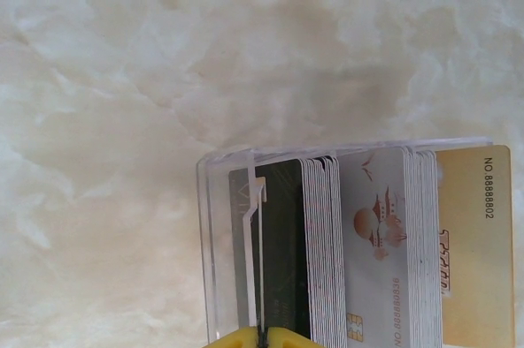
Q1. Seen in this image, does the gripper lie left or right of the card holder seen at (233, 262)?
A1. right

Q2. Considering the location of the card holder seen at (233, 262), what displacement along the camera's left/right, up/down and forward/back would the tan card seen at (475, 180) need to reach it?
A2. left by 104 millimeters, down by 39 millimeters, forward by 39 millimeters

